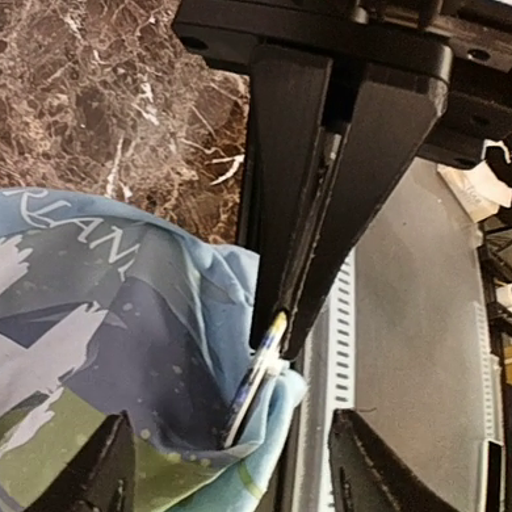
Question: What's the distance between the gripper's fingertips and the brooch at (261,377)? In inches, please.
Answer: 0.7in

